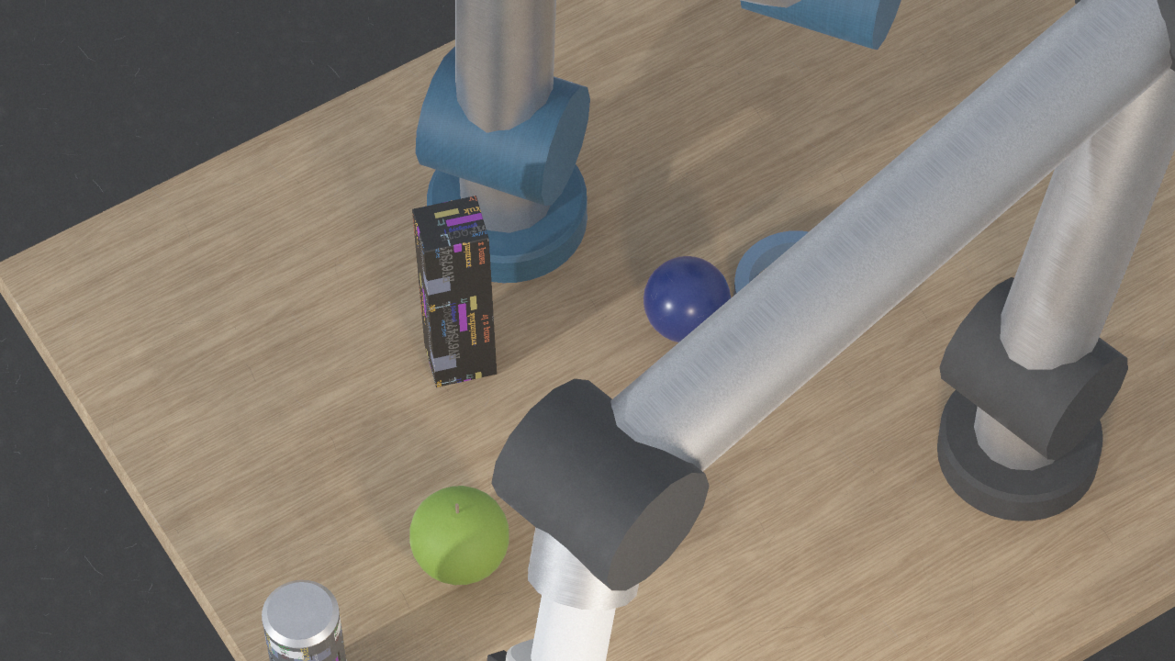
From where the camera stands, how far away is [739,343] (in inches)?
79.92

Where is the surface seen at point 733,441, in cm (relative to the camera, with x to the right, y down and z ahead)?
(9.1, 6.9, 204.7)

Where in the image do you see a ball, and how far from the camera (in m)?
(683, 296), 2.475 m

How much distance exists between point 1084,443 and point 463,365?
47.0 centimetres

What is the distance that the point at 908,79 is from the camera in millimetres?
2667

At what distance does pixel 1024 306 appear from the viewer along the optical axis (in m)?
2.30

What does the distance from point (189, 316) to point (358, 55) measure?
132.0 centimetres

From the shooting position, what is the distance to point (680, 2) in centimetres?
271.4

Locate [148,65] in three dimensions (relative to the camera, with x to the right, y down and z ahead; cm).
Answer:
(-51.2, -30.8, 382.2)

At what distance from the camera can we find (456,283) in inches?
94.39

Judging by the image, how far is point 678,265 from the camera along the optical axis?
8.165ft

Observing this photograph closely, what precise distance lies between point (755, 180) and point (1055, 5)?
1.011 feet

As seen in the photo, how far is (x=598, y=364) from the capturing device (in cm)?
251.6

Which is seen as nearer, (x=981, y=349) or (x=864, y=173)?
(x=981, y=349)

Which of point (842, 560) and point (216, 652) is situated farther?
point (216, 652)

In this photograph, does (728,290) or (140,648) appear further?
(140,648)

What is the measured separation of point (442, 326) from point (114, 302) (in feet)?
0.93

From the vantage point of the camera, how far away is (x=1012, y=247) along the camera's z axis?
8.444ft
